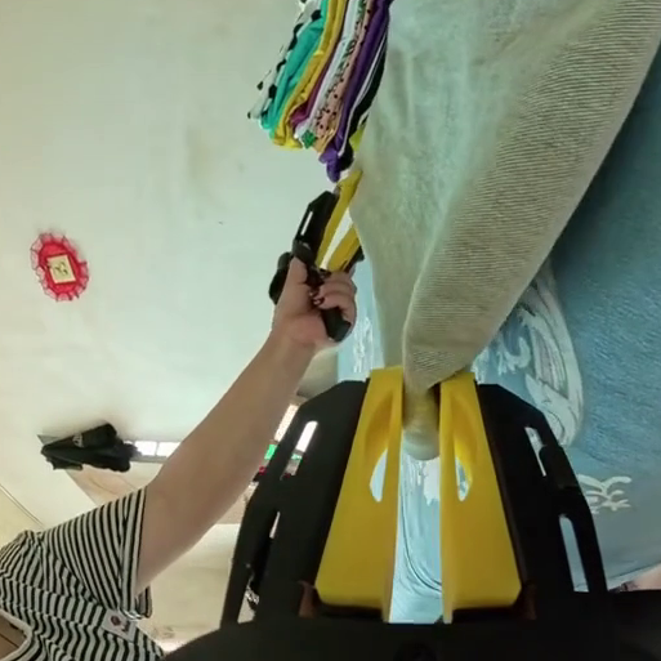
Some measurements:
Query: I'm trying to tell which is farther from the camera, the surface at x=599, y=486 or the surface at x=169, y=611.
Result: The surface at x=169, y=611
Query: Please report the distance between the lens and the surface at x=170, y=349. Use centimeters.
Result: 152.9 cm
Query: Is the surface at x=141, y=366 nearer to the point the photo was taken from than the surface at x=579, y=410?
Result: No
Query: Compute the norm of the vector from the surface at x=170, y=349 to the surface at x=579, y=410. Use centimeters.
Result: 160.4 cm
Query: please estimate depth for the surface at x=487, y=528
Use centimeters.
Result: 6.0 cm
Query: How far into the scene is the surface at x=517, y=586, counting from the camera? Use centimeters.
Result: 4.8 cm
